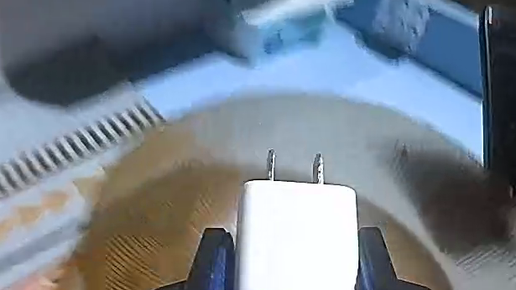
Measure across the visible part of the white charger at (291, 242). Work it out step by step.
True size ~ 2.7 cm
Opposite edges: (235, 240), (358, 246)
Apparent size = sqrt((358 - 235)**2 + (246 - 240)**2) = 123 px
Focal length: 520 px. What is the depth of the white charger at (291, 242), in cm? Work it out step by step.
Distance from the camera = focal length * true size / apparent size = 520 * 2.7 / 123 = 11.4 cm
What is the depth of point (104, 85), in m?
0.466
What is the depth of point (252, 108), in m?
0.371
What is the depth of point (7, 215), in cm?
33.1
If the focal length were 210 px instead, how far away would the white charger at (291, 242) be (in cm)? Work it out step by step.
Distance from the camera = focal length * true size / apparent size = 210 * 2.7 / 123 = 4.6 cm
